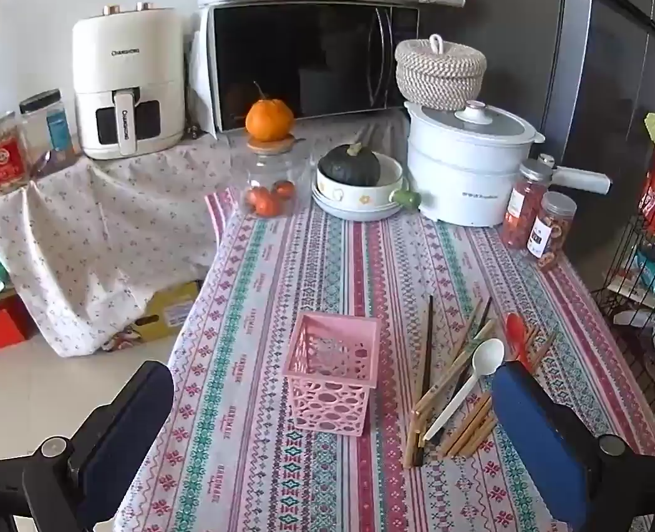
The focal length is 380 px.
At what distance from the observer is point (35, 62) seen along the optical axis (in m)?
0.63

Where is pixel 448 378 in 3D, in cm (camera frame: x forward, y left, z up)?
(39.3, -13.2, -12.4)

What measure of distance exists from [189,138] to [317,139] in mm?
282

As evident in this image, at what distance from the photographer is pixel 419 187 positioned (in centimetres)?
65.5

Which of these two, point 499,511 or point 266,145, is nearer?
point 499,511

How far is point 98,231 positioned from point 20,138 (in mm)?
264

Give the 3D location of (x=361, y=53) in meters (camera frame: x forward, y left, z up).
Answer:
(0.722, -0.071, 0.451)

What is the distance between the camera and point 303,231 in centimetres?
63.8

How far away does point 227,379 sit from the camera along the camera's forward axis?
0.41 meters

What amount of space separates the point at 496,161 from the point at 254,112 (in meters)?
0.40

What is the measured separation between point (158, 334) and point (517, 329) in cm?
75.1

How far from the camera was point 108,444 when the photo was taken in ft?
0.23

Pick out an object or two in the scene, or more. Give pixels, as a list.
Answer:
- pink basket [331,373]

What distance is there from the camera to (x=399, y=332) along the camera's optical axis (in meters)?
0.47

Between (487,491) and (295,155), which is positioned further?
(295,155)

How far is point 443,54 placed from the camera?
0.59 metres

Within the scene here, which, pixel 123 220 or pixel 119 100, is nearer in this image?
pixel 119 100

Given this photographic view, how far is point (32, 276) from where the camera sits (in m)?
0.64
